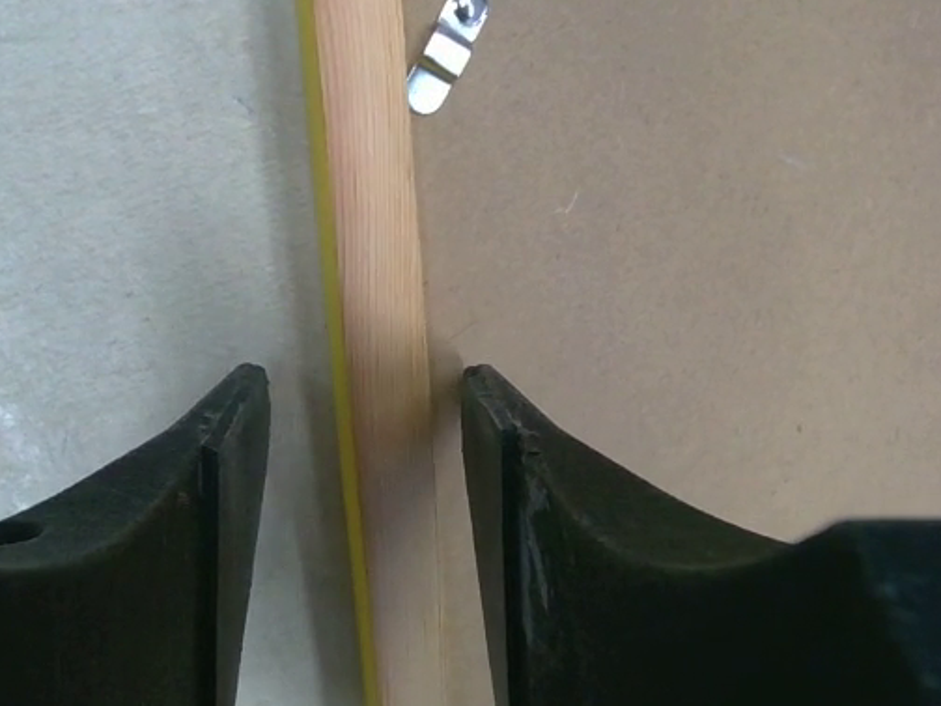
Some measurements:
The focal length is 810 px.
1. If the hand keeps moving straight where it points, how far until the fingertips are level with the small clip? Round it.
The forward offset of the small clip from the gripper's fingertips along the gripper's axis is 5 centimeters.
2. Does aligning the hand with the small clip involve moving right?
yes
